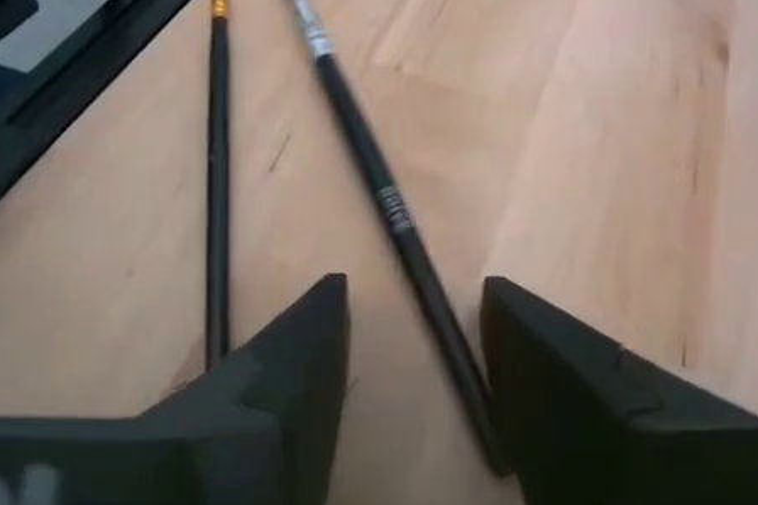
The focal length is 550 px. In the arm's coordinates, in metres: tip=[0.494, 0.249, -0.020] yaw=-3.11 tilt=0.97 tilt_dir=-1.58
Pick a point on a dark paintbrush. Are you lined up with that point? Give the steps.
Dark paintbrush: at (393, 209)
Where the gripper would land if it went straight down: (424, 329)
Error right in the image ≈ -0.007 m
Error up in the image ≈ 0.016 m
Image right, in the arm's axes = (cos(yaw), sin(yaw)) = (cos(-3.11), sin(-3.11)) = (-1.000, -0.032)
Image up, in the arm's axes = (-sin(yaw), cos(yaw)) = (0.032, -1.000)
Move = error right * image right + error up * image up = -0.007 * (-1.000, -0.032) + 0.016 * (0.032, -1.000) = (0.008, -0.016) m
Goal = tip + move = (0.494, 0.249) + (0.008, -0.016) = (0.502, 0.233) m
Distance to move = sqrt(0.008^2 + (-0.016)^2) = 0.018 m
Lined up (within 0.02 m)? 0.018 < 0.02, so yes
